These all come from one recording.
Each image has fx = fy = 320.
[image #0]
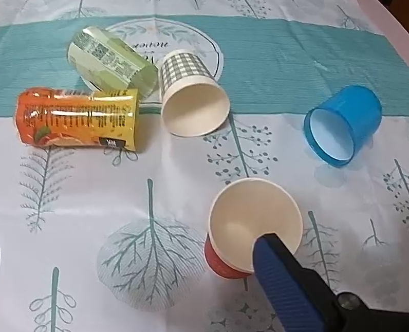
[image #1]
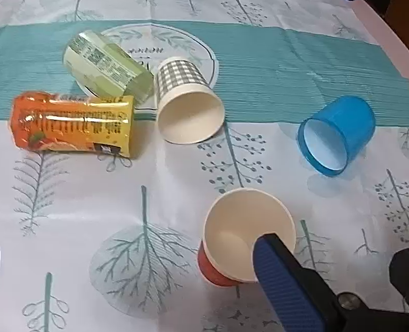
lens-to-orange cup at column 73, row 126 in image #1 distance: 28.1 cm
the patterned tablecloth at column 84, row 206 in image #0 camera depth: 29.0 cm
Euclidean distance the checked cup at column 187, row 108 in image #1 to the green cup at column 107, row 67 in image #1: 10.2 cm
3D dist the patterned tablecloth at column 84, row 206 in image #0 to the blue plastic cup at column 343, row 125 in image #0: 28.2 cm
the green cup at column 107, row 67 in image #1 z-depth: 32.9 cm
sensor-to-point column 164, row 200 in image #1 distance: 31.3 cm
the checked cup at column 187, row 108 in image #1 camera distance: 32.7 cm
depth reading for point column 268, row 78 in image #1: 44.6 cm
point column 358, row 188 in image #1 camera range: 36.3 cm
